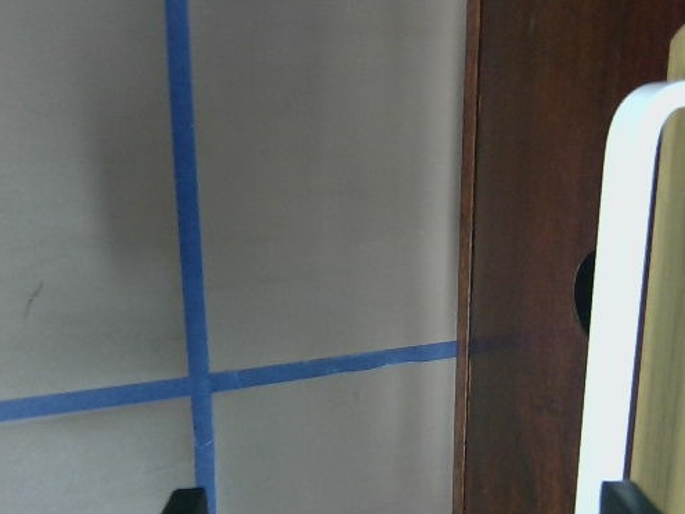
<question>Tell me the distance from the viewpoint to the drawer at (526, 211). [inches] Return JSON.</question>
<answer>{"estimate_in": 11.5}</answer>
<question>Camera-wise, the spot at (651, 305) or the spot at (64, 388), which is closer? Return JSON.</question>
<answer>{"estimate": "spot at (651, 305)"}</answer>
<question>distance camera the spot at (224, 371)
[inches] Return JSON.</question>
<answer>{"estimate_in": 12.6}</answer>
<question>What is the depth value of the spot at (216, 507) (inches)? Return JSON.</question>
<answer>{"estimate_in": 13.1}</answer>
<question>Tell me: the spot at (458, 115) or the spot at (2, 258), which is nearer the camera? Return JSON.</question>
<answer>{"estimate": "spot at (2, 258)"}</answer>
